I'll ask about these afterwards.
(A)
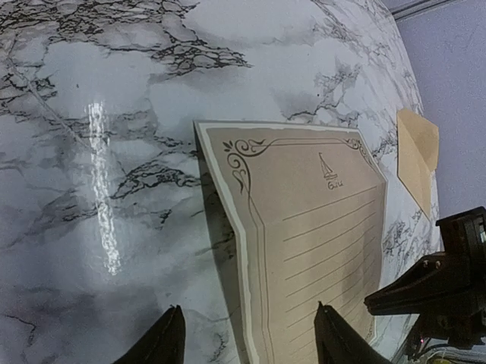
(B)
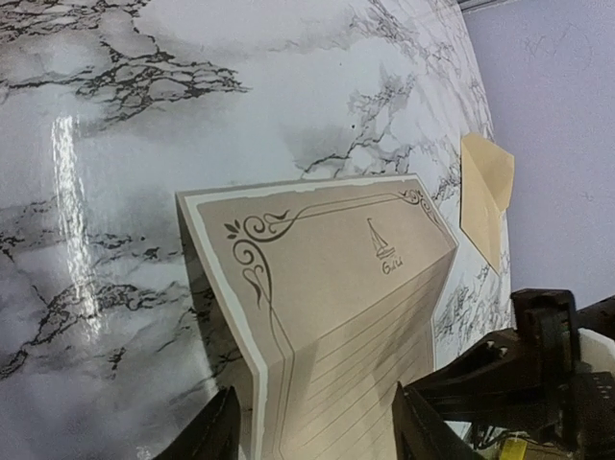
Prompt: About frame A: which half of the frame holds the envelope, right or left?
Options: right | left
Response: right

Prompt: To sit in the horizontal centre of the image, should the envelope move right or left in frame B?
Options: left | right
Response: left

